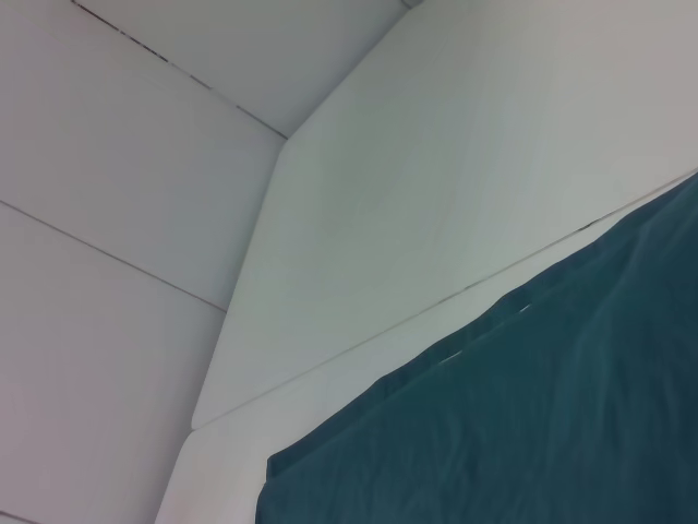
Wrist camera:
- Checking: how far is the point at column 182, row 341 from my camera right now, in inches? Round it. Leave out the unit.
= 41
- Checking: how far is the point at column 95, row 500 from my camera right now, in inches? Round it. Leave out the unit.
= 35
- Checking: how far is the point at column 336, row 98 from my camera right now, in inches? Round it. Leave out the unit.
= 45
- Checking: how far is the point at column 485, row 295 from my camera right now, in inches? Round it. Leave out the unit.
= 20
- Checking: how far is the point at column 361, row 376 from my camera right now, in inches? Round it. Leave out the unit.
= 24
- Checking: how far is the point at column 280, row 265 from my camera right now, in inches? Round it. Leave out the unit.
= 38
